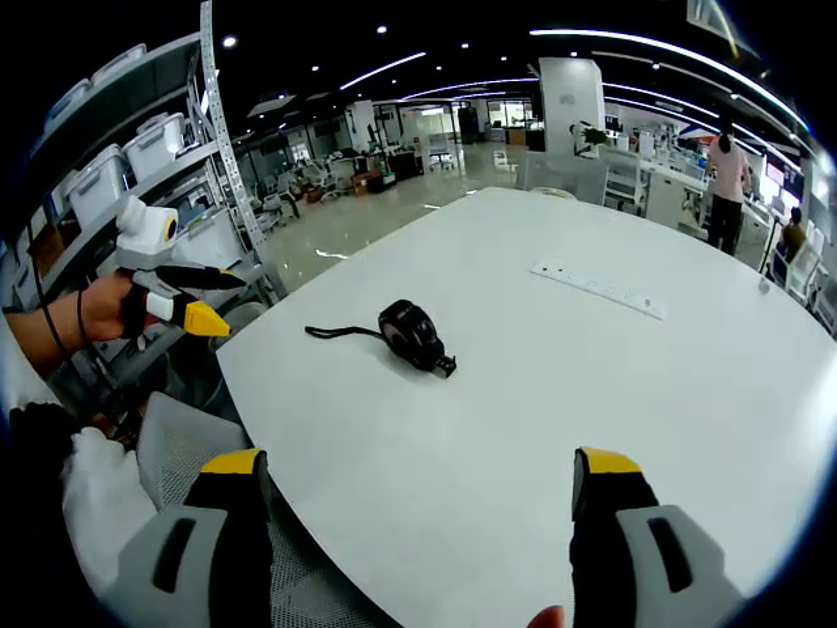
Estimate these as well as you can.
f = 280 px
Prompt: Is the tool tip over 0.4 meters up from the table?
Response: No

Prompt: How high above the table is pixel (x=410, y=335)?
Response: 0.064 meters

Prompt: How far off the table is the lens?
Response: 0.300 meters

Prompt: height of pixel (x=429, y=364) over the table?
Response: 0.015 meters

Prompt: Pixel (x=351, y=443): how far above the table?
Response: 0.000 meters

